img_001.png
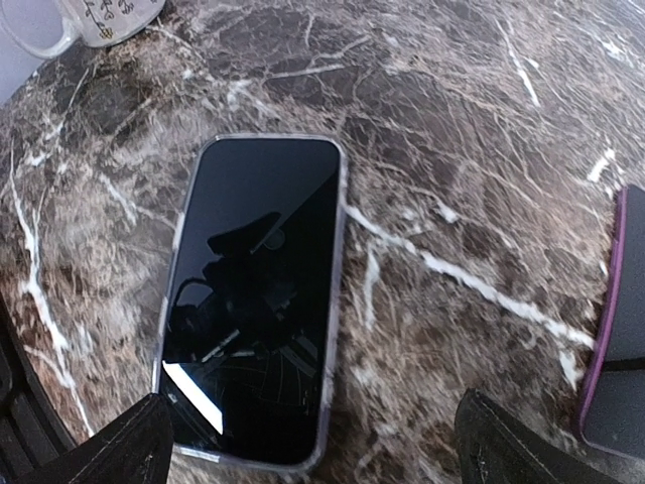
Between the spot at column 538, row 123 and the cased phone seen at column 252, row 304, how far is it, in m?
0.184
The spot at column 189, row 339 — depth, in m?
0.135
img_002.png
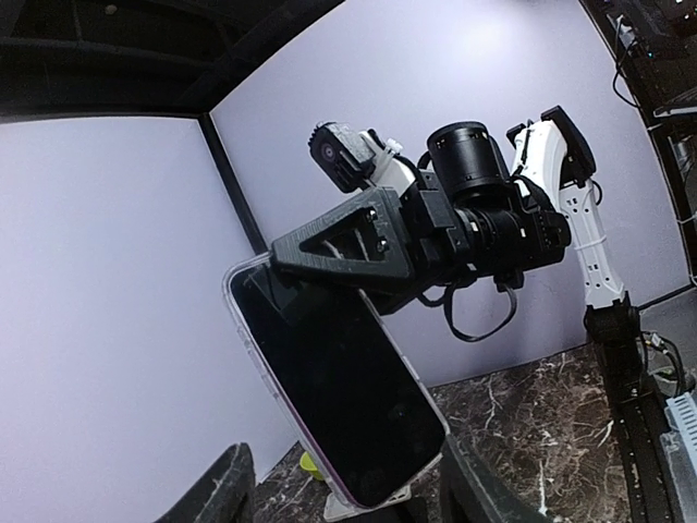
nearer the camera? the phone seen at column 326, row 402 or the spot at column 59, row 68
phone seen at column 326, row 402
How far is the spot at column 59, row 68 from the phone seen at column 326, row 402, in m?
2.585
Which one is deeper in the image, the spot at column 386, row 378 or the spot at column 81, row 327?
spot at column 81, row 327
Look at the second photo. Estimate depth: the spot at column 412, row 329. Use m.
0.902
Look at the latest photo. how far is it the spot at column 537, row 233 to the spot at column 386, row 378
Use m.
0.178
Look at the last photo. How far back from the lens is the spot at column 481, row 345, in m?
0.819
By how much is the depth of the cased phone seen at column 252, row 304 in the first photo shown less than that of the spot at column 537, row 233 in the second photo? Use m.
0.139
